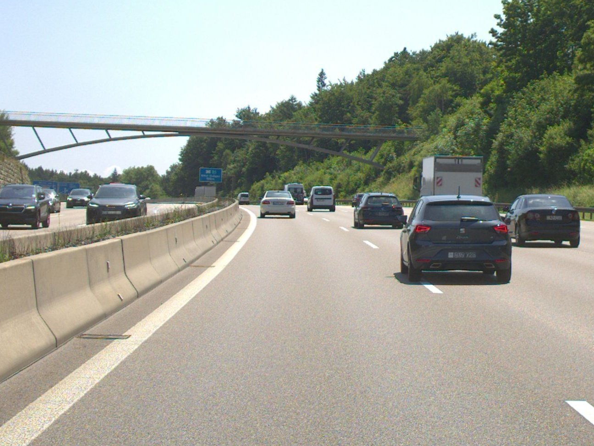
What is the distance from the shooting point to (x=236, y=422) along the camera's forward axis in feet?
33.4

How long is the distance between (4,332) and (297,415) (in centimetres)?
307

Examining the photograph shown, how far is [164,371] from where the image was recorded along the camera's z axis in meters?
12.9

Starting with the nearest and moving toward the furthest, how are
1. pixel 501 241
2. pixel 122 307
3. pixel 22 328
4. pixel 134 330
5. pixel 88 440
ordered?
pixel 88 440 → pixel 22 328 → pixel 134 330 → pixel 122 307 → pixel 501 241

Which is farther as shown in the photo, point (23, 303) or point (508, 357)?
point (508, 357)

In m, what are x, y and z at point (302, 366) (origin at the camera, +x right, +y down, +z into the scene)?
(0.04, 1.22, 13.43)

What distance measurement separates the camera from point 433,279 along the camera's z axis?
24356 millimetres

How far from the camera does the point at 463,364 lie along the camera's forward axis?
13725 millimetres

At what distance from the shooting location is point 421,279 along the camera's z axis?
86.6ft

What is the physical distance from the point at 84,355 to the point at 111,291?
446 cm

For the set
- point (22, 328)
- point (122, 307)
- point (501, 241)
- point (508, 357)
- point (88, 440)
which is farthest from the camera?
point (501, 241)

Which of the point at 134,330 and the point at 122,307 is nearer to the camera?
the point at 134,330

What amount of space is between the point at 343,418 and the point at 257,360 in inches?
139

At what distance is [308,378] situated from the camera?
12665 mm

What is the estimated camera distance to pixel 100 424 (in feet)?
33.4

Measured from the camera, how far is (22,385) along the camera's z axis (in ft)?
39.2

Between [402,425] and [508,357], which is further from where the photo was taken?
[508,357]

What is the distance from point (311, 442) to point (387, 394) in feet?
7.73

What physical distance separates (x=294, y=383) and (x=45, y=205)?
46.9m

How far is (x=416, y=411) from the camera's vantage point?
35.2 feet

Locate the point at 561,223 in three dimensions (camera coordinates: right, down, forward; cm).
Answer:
(700, 3, 4132)

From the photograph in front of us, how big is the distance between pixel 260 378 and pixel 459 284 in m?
13.5

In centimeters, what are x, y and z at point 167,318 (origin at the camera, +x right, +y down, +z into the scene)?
(-150, 109, 1819)
